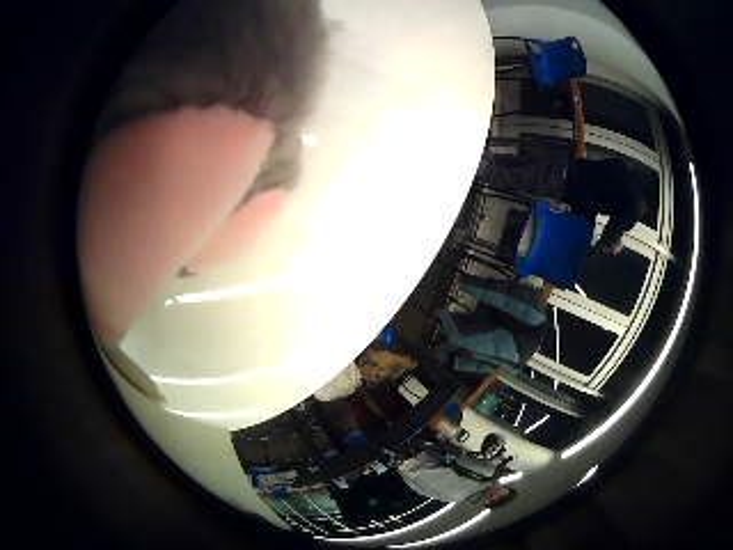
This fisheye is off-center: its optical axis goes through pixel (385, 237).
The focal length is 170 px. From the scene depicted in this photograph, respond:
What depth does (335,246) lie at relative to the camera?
0.098m

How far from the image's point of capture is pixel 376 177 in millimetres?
102

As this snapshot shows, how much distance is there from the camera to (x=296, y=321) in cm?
9.5

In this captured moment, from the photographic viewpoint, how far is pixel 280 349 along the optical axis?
0.300 feet

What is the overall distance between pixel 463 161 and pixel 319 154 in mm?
142

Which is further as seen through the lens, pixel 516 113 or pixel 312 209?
pixel 516 113

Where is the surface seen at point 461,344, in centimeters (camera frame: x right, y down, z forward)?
(43.3, 65.1, 83.8)

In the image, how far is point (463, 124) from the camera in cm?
14.1

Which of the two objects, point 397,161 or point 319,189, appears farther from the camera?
point 397,161

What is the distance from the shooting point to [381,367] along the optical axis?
0.753 metres

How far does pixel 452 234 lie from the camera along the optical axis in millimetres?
1715

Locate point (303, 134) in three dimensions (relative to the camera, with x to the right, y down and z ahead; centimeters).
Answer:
(-4.0, -4.7, 6.8)

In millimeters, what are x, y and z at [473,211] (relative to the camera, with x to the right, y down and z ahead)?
(996, -258, 1856)

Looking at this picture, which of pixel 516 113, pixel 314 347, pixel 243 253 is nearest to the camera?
pixel 243 253

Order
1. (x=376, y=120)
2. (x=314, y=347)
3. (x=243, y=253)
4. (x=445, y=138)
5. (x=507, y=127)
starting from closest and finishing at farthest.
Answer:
(x=243, y=253) → (x=376, y=120) → (x=314, y=347) → (x=445, y=138) → (x=507, y=127)

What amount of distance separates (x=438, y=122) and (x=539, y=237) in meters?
1.100

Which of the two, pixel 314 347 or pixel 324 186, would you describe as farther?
pixel 314 347

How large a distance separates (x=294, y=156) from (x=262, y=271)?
6.0 cm

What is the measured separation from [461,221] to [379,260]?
72.42 inches

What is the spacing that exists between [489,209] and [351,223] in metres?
2.431

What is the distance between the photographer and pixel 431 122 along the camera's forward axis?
0.115m

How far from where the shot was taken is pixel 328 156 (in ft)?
0.263
